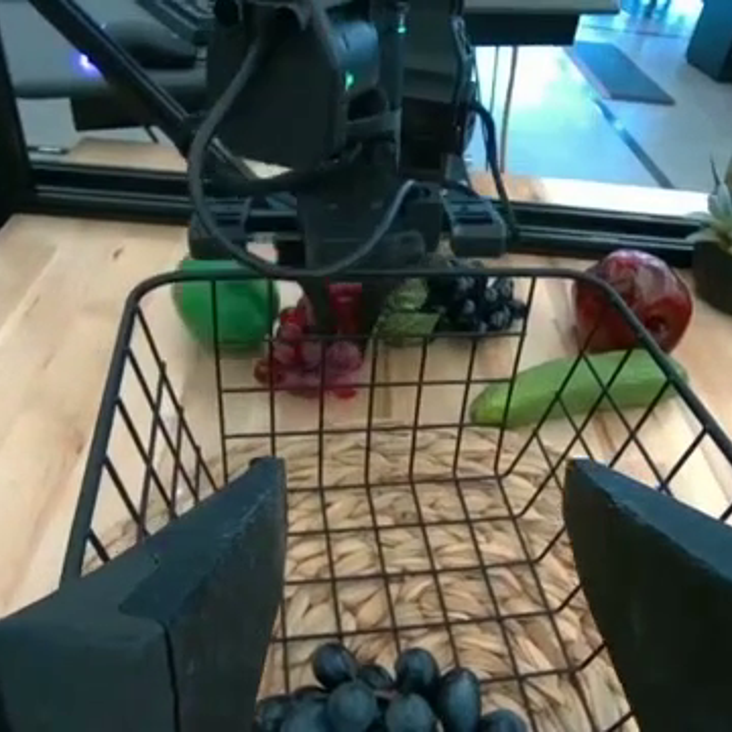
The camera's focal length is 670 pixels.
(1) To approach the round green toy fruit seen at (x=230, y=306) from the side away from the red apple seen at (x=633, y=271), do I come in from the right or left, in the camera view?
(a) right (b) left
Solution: b
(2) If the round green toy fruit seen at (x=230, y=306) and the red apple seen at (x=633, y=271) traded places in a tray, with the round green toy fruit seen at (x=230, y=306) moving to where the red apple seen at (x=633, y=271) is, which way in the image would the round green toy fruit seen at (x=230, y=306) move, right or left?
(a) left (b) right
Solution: b
